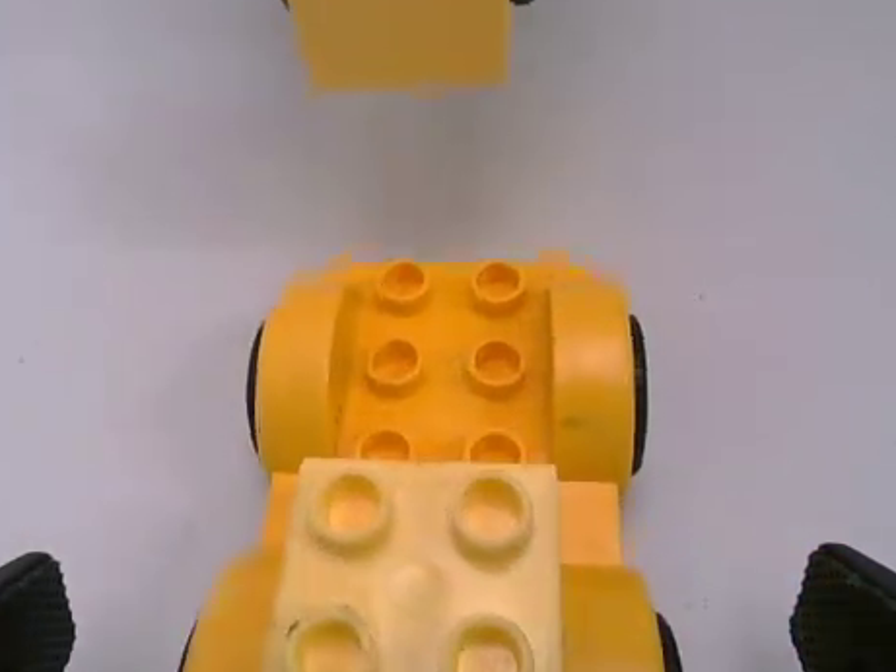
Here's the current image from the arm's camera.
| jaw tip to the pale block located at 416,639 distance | 13 millimeters |
